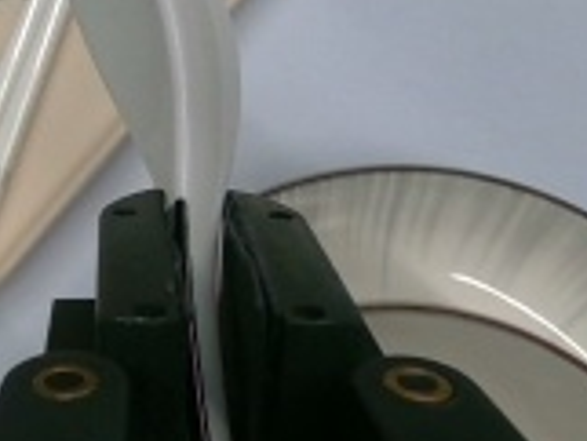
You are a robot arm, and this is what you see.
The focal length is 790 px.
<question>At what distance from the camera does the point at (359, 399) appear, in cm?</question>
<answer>7.4 cm</answer>
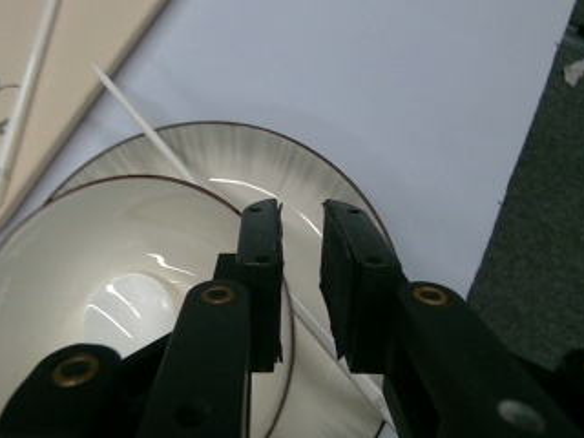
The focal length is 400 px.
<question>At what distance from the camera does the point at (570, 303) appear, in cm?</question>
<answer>85.9 cm</answer>
